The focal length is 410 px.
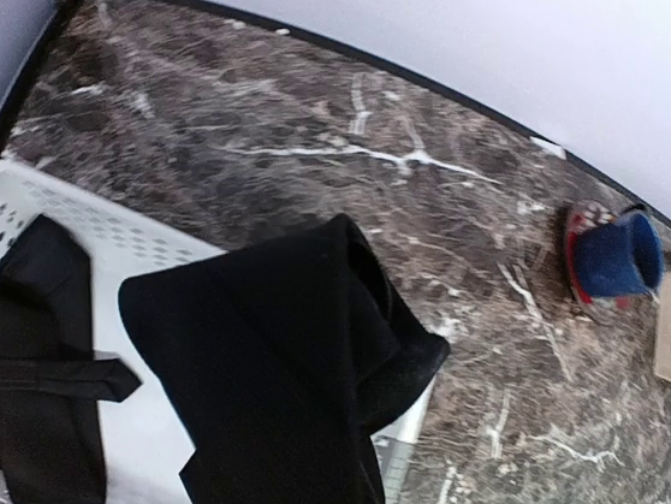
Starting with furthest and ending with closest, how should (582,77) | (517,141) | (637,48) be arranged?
(517,141)
(582,77)
(637,48)

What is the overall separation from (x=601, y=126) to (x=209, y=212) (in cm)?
47.8

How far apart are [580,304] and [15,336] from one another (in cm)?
54.1

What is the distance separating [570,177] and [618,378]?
0.273 metres

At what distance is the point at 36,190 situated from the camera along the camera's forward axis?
0.193m

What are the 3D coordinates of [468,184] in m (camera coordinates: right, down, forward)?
(0.134, -0.067, 0.398)

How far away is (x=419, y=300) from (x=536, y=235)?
18.0 centimetres

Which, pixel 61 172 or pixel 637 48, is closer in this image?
pixel 61 172

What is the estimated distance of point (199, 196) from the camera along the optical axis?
29.8 centimetres

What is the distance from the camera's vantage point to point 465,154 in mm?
406

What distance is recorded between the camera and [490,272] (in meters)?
0.384

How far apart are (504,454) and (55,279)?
1.360 feet

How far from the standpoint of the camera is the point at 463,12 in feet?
1.085

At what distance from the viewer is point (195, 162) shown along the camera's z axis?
30.2 cm

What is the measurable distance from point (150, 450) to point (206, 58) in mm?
319

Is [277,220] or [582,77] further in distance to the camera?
[582,77]

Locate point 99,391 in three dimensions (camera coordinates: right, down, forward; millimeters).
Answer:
(-153, 92, 228)

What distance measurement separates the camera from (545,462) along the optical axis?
36.8 cm

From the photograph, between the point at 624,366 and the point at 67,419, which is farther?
the point at 624,366

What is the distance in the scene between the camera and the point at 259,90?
0.335 m

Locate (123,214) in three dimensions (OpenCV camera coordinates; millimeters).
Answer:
(-112, -19, 197)

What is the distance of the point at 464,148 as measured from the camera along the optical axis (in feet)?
1.336

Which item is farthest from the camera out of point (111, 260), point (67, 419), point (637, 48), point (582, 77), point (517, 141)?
point (517, 141)
